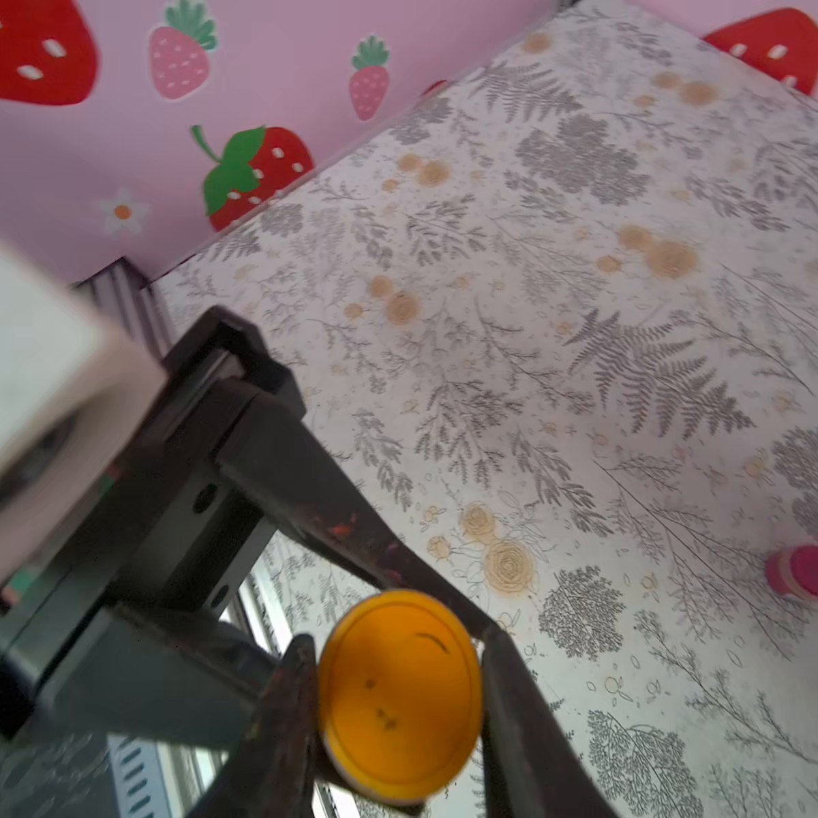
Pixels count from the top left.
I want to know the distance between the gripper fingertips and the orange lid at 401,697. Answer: That's about 1.2 centimetres.
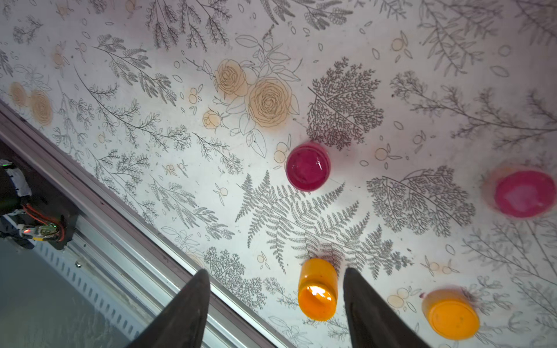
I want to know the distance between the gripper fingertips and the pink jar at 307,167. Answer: That's about 6.9 centimetres.
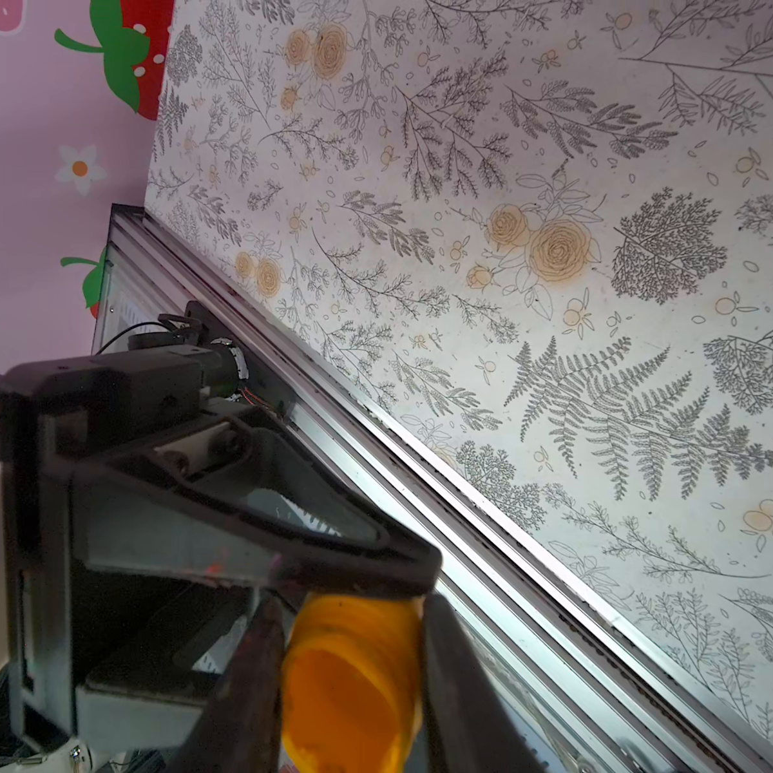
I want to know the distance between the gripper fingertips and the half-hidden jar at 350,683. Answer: That's about 1.6 centimetres.
